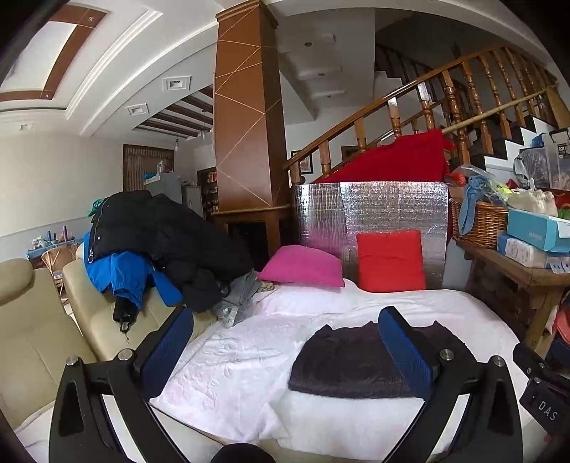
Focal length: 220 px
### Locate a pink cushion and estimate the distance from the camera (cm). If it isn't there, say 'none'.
column 302, row 266, 99.6cm

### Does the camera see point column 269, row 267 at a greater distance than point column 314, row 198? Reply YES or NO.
NO

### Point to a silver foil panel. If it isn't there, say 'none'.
column 373, row 210

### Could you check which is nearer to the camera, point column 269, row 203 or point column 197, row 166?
The closer one is point column 269, row 203.

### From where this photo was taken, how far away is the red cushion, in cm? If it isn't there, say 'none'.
Roughly 114.6cm.

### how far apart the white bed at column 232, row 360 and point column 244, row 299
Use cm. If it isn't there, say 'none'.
roughly 35.0cm

